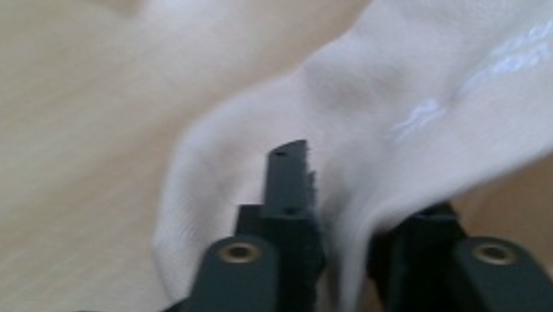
| the spot at (190, 181) observed depth | 10.8 cm |
| camera range to the fabric at (480, 78) | 9.2 cm |
| direct distance the spot at (72, 134)–the fabric at (480, 78) | 11.2 cm |
| lens-to-spot at (33, 26) distance | 16.6 cm |
| the spot at (192, 211) depth (from camera) | 10.4 cm |
| closest between the spot at (412, 201) and the spot at (265, 29) | the spot at (412, 201) |
